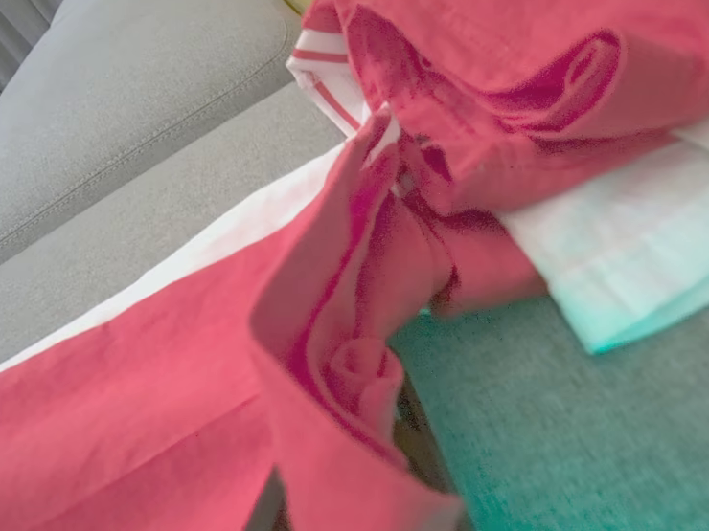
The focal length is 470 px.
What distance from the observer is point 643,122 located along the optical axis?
10.6 cm

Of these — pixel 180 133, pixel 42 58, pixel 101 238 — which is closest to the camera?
pixel 101 238

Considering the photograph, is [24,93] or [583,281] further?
[24,93]

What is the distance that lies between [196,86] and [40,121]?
0.219 metres

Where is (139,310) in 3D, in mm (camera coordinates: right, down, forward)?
(-62, 13, 135)

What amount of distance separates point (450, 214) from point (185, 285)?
0.076 metres

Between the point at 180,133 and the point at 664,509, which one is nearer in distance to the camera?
the point at 664,509

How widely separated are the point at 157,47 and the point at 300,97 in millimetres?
379

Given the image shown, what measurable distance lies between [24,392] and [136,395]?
0.043 m

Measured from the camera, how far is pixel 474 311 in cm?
12.0

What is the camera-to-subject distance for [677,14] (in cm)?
10.7

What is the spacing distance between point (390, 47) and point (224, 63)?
1.228 ft

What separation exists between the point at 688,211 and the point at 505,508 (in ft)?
0.250

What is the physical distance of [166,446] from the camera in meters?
0.099

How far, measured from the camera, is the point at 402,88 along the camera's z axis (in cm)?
16.5

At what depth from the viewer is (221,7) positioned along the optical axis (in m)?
0.596

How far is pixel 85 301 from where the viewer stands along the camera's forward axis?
20.4 centimetres

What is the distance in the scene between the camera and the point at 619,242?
4.15 inches

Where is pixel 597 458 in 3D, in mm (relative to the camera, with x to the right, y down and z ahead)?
(48, 38, 89)

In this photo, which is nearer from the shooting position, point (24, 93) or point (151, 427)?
point (151, 427)

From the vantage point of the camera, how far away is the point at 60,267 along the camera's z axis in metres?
0.245

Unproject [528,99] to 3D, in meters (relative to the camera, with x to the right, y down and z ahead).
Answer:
(0.042, -0.040, 0.119)

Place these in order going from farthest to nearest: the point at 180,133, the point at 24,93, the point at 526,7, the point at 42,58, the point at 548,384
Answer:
1. the point at 42,58
2. the point at 24,93
3. the point at 180,133
4. the point at 526,7
5. the point at 548,384
